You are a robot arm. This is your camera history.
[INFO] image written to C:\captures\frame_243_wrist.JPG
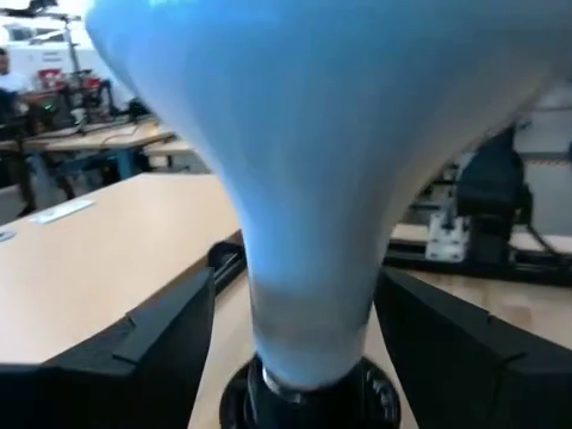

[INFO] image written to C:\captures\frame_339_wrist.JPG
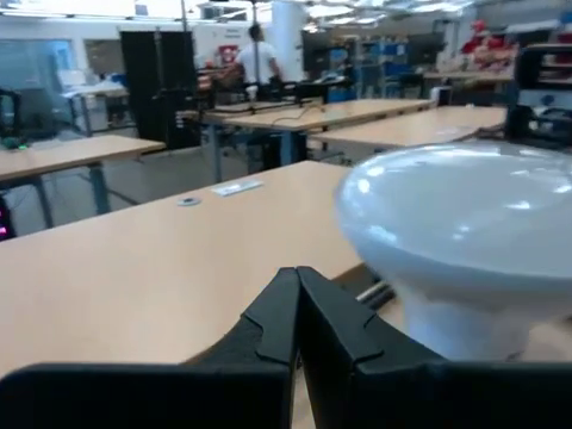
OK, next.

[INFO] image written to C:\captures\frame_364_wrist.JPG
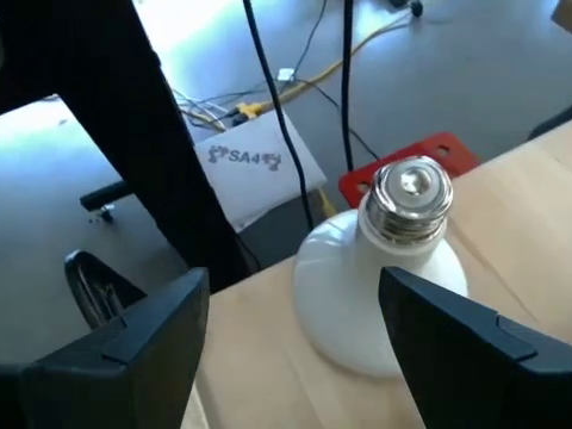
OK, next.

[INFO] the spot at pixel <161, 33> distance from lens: 172.7 cm
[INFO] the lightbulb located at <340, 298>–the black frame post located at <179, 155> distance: 24.9 cm
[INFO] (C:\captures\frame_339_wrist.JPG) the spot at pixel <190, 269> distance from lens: 76.9 cm
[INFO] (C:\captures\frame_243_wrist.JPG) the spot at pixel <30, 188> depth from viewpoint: 316.0 cm
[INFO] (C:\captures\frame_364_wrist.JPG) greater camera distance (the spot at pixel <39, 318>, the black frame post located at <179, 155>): the spot at pixel <39, 318>
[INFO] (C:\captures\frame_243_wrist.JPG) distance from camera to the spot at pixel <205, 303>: 9.0 cm
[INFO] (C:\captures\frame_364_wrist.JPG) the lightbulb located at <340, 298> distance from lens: 19.1 cm
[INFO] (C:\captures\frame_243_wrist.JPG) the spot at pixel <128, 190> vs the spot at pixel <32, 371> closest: the spot at pixel <32, 371>
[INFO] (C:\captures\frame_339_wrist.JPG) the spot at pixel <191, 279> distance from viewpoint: 73.2 cm
